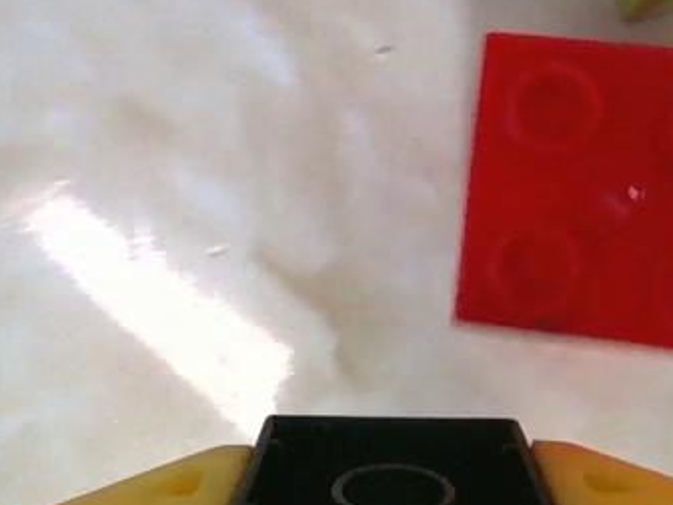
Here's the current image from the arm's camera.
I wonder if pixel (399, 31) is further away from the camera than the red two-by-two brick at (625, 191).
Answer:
Yes
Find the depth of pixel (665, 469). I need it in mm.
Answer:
119 millimeters
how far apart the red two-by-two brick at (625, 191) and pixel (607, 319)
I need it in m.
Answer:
0.013 meters
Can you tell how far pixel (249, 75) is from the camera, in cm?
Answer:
12.5 centimeters
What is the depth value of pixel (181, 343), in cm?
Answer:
13.2 centimeters
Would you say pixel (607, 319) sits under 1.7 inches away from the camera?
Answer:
No
